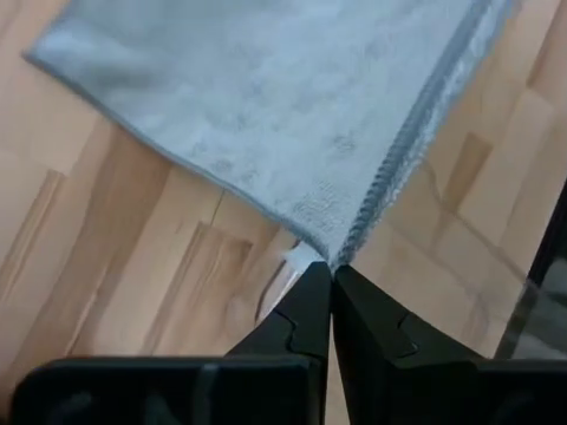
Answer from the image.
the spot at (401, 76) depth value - 28 centimetres
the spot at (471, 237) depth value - 35 centimetres
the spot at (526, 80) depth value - 35 centimetres
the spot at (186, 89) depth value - 27 centimetres
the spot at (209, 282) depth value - 28 centimetres
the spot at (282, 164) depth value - 28 centimetres
